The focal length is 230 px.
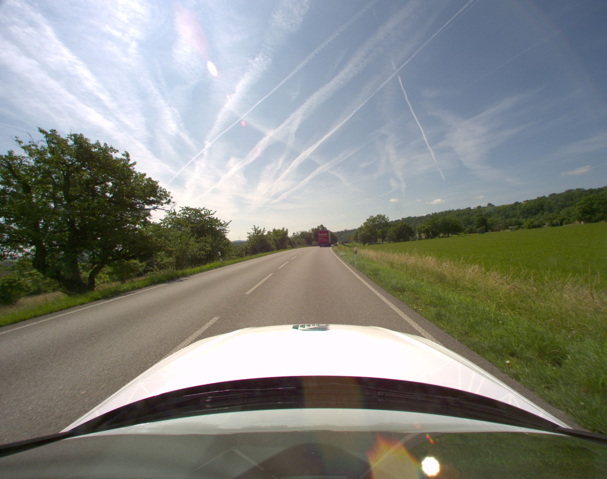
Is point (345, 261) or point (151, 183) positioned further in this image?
point (345, 261)

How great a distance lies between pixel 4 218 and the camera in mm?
8015

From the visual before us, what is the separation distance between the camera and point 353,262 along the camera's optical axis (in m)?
13.2

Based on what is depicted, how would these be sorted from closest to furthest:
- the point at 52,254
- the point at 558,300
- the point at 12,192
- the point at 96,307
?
the point at 558,300 < the point at 96,307 < the point at 12,192 < the point at 52,254

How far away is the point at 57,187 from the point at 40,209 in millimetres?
2882

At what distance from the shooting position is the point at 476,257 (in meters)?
15.7

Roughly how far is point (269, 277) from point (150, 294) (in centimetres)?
403

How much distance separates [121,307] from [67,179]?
29.0 feet

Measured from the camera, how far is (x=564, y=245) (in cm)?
1671

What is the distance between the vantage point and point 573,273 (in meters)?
8.86

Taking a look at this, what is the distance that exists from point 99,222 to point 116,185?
2.17 meters

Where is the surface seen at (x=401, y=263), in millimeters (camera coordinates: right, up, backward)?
(4842, -1292, -11768)

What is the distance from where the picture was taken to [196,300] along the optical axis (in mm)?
5936

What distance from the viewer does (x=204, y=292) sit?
265 inches

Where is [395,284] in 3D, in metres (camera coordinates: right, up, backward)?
(2.67, -1.40, -6.87)

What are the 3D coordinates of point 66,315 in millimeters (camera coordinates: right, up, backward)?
(-5343, -1694, -5030)

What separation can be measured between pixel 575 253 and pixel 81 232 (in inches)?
1033

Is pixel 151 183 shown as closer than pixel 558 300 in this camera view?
No

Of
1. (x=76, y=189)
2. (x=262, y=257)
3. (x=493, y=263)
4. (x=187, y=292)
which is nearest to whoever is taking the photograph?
(x=187, y=292)

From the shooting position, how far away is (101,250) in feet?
45.1

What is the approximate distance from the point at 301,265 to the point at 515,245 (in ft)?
66.8

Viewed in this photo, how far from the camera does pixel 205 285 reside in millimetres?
7971

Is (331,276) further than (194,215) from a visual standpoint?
No
